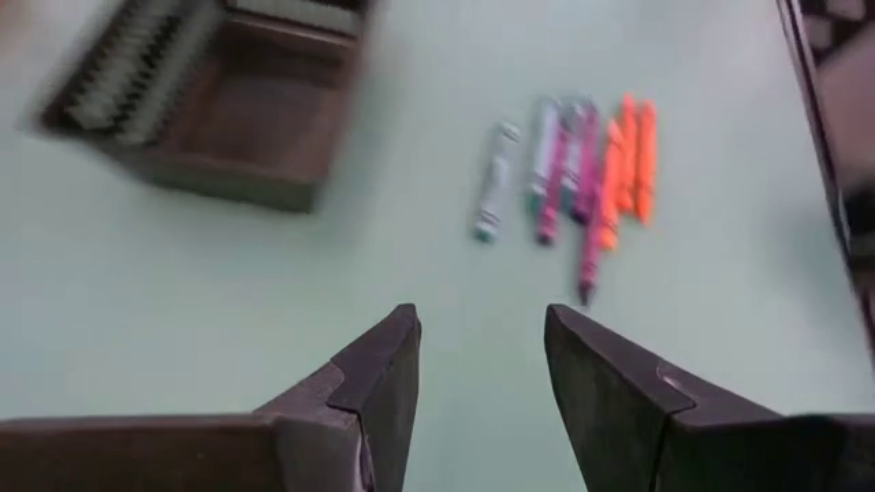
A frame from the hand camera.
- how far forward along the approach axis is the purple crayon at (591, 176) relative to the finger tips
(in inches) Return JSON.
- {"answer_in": 6.6}
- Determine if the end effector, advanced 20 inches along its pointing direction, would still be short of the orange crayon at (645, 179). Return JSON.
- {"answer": false}
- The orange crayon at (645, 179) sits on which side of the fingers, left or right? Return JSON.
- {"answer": "right"}
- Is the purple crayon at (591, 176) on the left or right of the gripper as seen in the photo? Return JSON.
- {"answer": "right"}
